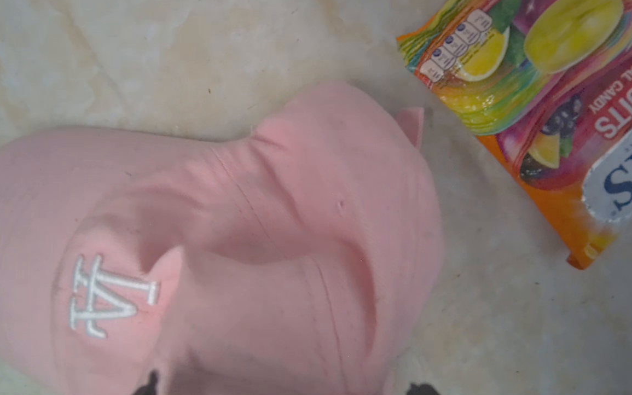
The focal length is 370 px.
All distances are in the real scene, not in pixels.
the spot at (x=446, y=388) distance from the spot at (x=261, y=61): 20.3 centimeters
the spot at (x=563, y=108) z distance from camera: 19.6 centimeters
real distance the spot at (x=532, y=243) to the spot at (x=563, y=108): 7.2 centimeters
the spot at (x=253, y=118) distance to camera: 20.7 centimeters
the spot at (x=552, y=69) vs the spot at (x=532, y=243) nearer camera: The spot at (x=552, y=69)
